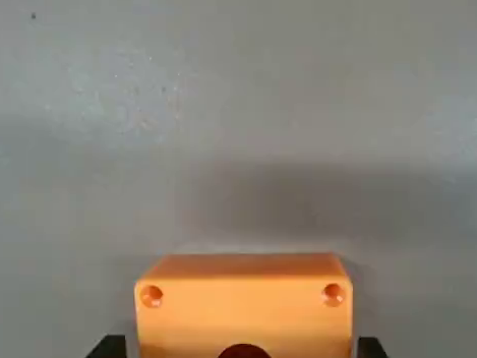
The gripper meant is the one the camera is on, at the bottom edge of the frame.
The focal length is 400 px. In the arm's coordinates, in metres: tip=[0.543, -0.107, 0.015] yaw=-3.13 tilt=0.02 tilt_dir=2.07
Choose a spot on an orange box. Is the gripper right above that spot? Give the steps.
Orange box: pixel (246, 334)
Spot straight below the gripper: (244, 343)
Offset right in the image ~ 0.002 m
Offset up in the image ~ 0.012 m
Image right, in the arm's axes = (cos(yaw), sin(yaw)) = (cos(-3.13), sin(-3.13)) = (-1.000, -0.012)
Image up, in the arm's axes = (-sin(yaw), cos(yaw)) = (0.012, -1.000)
Move = offset right * image right + offset up * image up = 0.002 * (-1.000, -0.012) + 0.012 * (0.012, -1.000) = (-0.002, -0.012) m
Goal = tip + move = (0.543, -0.107) + (-0.002, -0.012) = (0.541, -0.119) m
Length of the move = sqrt((-0.002)**2 + (-0.012)**2) = 0.012 m
Lined up (within 0.02 m)? 0.012 < 0.02, so yes
